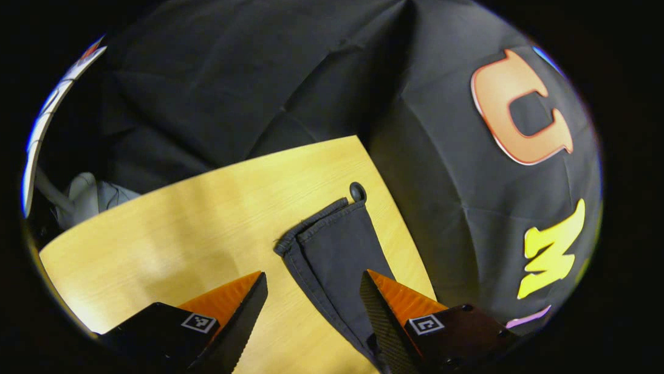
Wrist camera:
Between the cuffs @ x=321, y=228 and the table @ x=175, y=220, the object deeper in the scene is the cuffs.
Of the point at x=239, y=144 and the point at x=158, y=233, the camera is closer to the point at x=158, y=233.
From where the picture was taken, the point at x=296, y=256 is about 25.2 cm away.
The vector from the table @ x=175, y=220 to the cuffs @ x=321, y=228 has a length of 21.0 cm.
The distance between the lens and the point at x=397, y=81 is 39.3 cm.
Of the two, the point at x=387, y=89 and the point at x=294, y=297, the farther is the point at x=387, y=89.
